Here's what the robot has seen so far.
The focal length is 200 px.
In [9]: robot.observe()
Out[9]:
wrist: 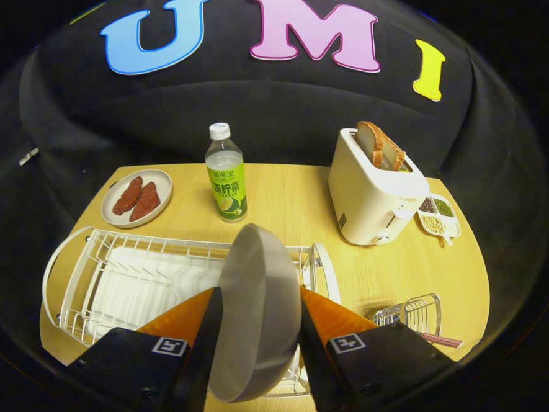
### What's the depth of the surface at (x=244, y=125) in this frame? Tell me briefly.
The scene depth at the surface at (x=244, y=125) is 497 mm.

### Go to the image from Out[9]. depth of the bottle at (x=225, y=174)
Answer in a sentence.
In camera coordinates, the bottle at (x=225, y=174) has a depth of 297 mm.

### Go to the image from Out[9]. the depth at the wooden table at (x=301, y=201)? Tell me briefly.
The depth of the wooden table at (x=301, y=201) is 427 mm.

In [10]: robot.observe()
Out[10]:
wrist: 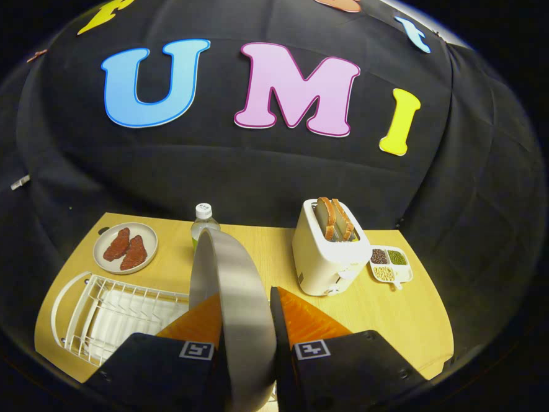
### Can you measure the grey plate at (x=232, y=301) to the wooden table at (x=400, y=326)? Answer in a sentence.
In the real scene, the grey plate at (x=232, y=301) and the wooden table at (x=400, y=326) are separated by 474 mm, point to point.

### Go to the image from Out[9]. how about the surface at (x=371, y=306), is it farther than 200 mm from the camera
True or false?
true

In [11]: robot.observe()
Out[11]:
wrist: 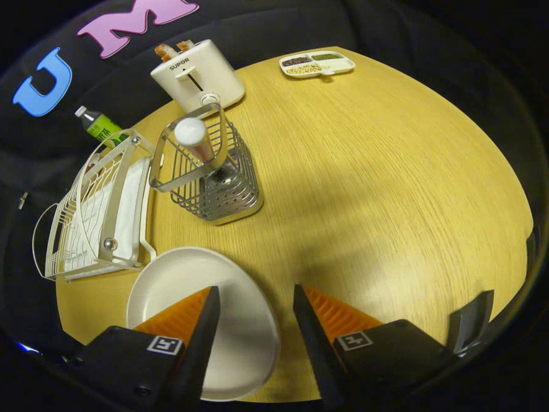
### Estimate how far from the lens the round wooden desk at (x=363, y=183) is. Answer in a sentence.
From the viewpoint of this photo, the round wooden desk at (x=363, y=183) is 177 mm away.

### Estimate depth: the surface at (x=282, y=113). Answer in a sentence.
The camera sees the surface at (x=282, y=113) at a depth of 267 mm.

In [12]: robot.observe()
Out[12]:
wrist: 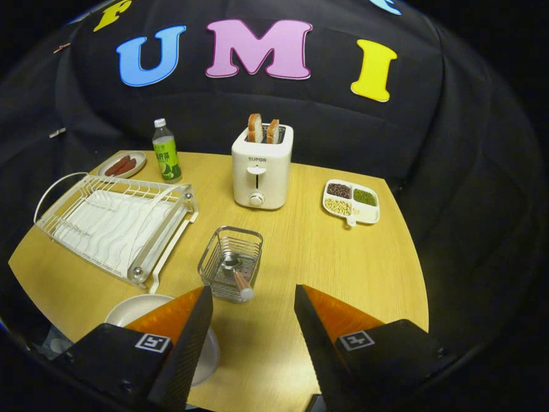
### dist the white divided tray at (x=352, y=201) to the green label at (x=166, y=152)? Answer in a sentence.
The 3D distance between the white divided tray at (x=352, y=201) and the green label at (x=166, y=152) comes to 492 mm.

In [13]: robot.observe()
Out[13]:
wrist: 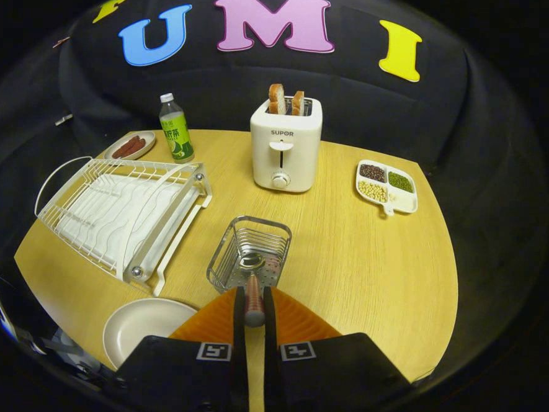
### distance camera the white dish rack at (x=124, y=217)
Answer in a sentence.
Measured from the camera, the white dish rack at (x=124, y=217) is 329 mm away.

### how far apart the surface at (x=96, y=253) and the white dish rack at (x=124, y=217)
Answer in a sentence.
The direct distance between the surface at (x=96, y=253) and the white dish rack at (x=124, y=217) works out to 106 mm.

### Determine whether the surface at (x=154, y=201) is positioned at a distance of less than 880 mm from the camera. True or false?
true

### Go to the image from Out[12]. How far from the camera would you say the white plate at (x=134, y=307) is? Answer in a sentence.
The estimated depth of the white plate at (x=134, y=307) from the camera is 222 mm.

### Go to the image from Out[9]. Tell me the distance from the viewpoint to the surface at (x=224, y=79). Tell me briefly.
The depth of the surface at (x=224, y=79) is 390 mm.

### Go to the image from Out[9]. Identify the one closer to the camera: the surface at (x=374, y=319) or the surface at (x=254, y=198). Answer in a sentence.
For the surface at (x=374, y=319) versus the surface at (x=254, y=198), closer to the camera is the surface at (x=374, y=319).

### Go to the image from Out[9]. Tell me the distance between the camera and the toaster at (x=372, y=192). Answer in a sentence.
From where the picture was taken, the toaster at (x=372, y=192) is about 267 mm away.

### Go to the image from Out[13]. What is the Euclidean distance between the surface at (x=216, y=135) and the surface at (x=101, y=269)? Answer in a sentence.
The straight-line distance between the surface at (x=216, y=135) and the surface at (x=101, y=269) is 531 mm.

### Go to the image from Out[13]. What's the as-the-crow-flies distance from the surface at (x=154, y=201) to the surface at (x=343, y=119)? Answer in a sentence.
The surface at (x=343, y=119) lies at a distance from the surface at (x=154, y=201) of about 606 mm.

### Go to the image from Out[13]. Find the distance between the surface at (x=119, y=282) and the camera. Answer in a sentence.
Seen from the camera, the surface at (x=119, y=282) lies at a depth of 238 mm.

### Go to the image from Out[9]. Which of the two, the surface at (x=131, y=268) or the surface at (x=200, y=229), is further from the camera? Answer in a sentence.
Between the surface at (x=131, y=268) and the surface at (x=200, y=229), the one lying at greater depth is the surface at (x=200, y=229).

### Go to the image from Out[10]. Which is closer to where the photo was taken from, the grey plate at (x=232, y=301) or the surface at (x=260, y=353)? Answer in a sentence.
Comparing the grey plate at (x=232, y=301) and the surface at (x=260, y=353), the smaller distance from the camera belongs to the surface at (x=260, y=353).

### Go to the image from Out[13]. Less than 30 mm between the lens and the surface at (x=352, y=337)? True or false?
false

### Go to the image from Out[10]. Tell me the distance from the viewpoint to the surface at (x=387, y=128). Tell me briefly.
The scene depth at the surface at (x=387, y=128) is 574 mm.

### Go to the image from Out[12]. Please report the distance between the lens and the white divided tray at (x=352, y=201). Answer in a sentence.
The white divided tray at (x=352, y=201) lies at roughly 465 mm from the camera.

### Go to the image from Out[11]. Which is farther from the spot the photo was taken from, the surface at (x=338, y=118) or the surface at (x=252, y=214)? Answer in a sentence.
Between the surface at (x=338, y=118) and the surface at (x=252, y=214), the object deeper in the scene is the surface at (x=338, y=118).

